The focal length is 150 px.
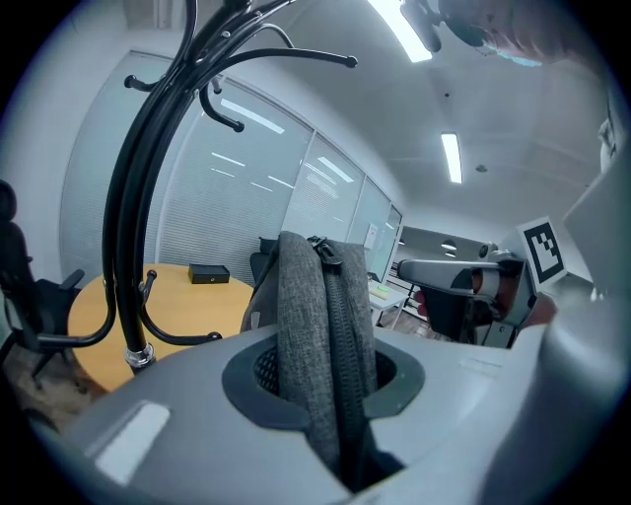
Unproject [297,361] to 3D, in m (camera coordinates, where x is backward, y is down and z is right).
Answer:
(-0.065, 0.057, -0.010)

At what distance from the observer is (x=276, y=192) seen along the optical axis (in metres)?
1.36

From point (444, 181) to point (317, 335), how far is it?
3.77 meters

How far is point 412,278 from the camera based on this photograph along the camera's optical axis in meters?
0.14

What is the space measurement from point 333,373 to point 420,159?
3.35 meters

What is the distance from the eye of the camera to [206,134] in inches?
33.24

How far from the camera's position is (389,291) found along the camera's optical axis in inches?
74.25

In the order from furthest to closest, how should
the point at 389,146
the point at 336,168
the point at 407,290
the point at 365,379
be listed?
the point at 407,290
the point at 389,146
the point at 336,168
the point at 365,379

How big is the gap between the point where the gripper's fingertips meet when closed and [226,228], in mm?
1329

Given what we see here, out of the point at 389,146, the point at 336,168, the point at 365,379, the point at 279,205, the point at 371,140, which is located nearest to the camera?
the point at 365,379

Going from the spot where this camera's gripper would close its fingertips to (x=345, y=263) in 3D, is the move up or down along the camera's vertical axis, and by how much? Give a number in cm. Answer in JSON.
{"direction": "up", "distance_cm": 4.4}

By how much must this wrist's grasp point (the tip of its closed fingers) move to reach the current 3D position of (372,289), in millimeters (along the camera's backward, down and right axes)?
(-1588, 436, 655)

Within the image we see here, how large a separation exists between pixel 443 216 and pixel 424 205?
510 mm

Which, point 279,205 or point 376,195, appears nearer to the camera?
point 279,205

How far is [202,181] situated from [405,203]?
395.2 centimetres

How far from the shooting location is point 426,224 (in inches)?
118.24

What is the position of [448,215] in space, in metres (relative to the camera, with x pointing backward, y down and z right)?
(-2.623, -0.731, 2.880)

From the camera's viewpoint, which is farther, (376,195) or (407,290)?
(407,290)

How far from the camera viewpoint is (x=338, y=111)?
150.3 centimetres

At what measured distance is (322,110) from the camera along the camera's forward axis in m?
1.38

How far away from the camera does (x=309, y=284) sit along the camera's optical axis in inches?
3.29

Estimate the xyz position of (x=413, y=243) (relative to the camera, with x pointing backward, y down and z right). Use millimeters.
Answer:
(-4124, -173, 2967)

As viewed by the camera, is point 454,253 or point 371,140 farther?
point 454,253

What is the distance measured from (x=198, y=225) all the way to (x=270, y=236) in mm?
654

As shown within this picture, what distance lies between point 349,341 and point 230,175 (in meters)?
1.40

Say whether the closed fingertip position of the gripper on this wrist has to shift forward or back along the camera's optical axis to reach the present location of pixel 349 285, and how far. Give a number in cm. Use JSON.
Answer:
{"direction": "back", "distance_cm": 2.6}

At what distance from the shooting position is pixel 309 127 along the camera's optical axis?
135.9 centimetres
